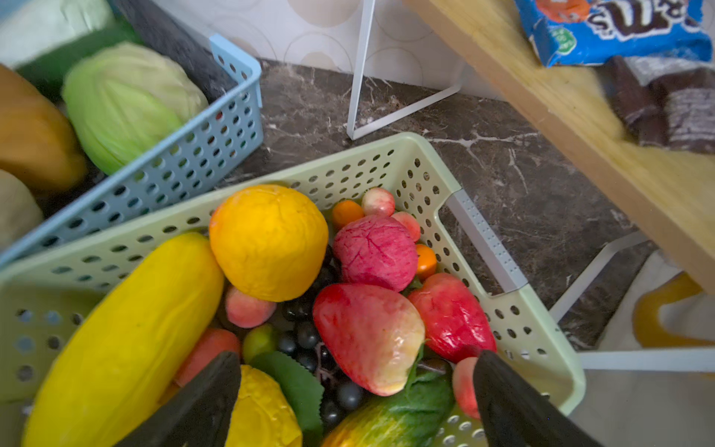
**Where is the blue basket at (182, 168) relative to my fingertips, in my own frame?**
Left: 0.140 metres, up: 0.034 metres, forward: 0.145 metres.

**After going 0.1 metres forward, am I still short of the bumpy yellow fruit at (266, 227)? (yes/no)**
No.

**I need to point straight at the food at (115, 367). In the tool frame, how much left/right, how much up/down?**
Left: 0.115 metres, down: 0.024 metres.

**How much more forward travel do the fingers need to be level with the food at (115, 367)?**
Around 0.019 metres.

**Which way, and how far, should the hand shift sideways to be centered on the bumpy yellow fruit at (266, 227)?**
Left: 0.047 metres.

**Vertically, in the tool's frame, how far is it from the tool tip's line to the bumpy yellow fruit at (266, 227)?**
Up: 0.025 metres.

